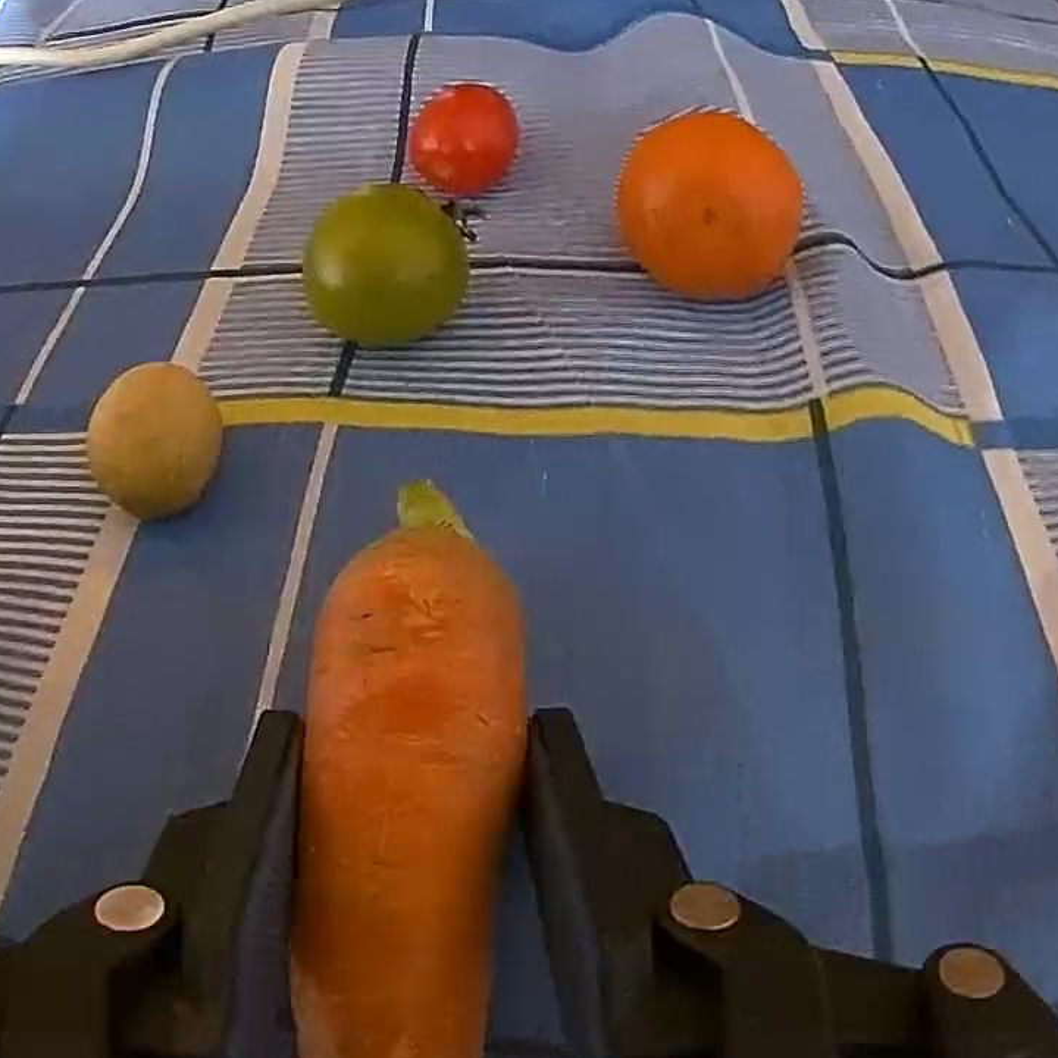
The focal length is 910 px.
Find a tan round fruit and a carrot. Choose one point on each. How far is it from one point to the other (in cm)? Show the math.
Tan round fruit: at (156, 441), depth ≈ 15.6 cm
Carrot: at (412, 791), depth ≈ 10.1 cm
Difference in the image plane ≈ 6.3 cm
Depth difference = 15.6 − 10.1 = 5.5 cm
Total distance = √(difference in the image plane² + depth difference²) = √(6.3² + 5.5²) = 8.4 cm
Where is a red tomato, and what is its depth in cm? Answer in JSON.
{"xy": [462, 134], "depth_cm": 20.3}
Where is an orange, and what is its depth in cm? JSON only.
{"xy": [707, 202], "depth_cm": 16.2}
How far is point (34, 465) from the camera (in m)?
0.18
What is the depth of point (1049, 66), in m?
0.23
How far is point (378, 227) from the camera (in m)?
0.17
